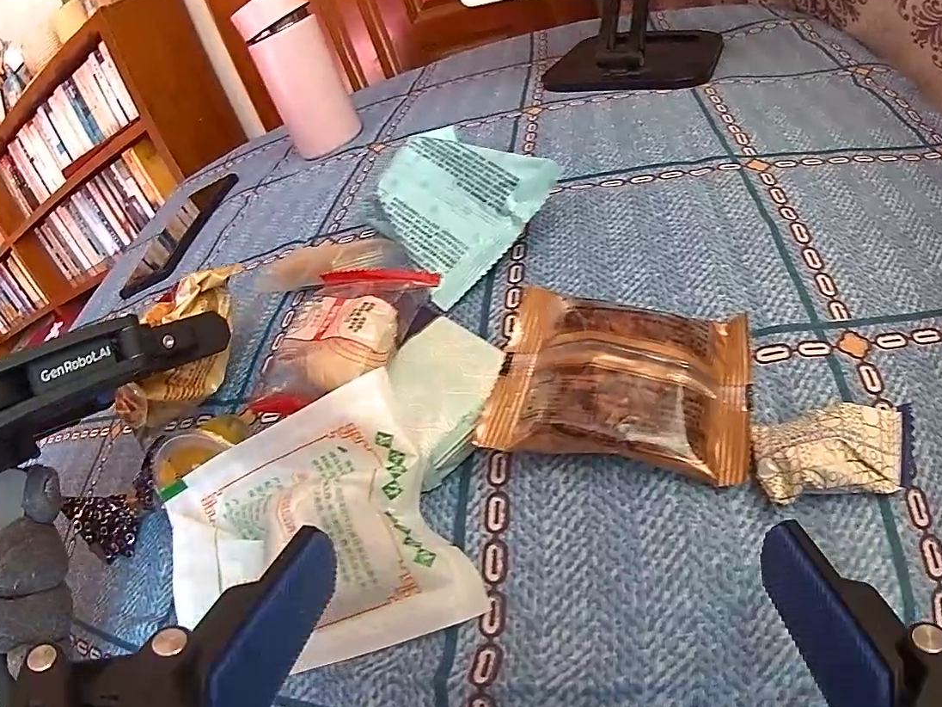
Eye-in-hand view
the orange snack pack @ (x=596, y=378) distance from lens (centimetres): 16
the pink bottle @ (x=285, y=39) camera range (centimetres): 33
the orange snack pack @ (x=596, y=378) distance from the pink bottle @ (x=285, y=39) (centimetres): 39
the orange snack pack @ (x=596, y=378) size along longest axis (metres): 0.08
